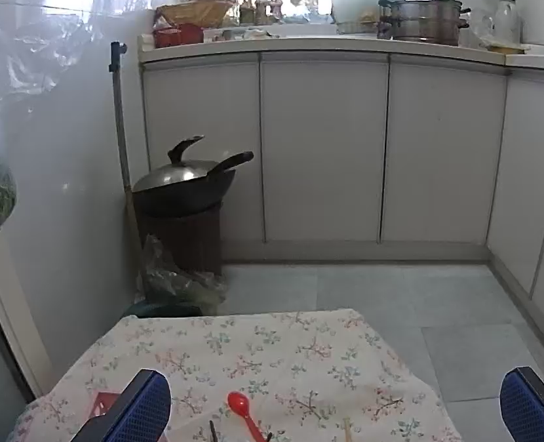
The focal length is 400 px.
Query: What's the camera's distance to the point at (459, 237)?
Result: ~1.341m
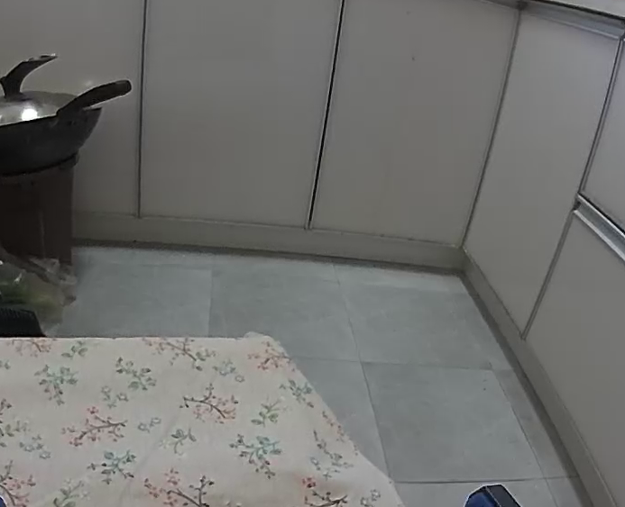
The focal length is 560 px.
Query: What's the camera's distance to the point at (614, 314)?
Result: ~0.801m
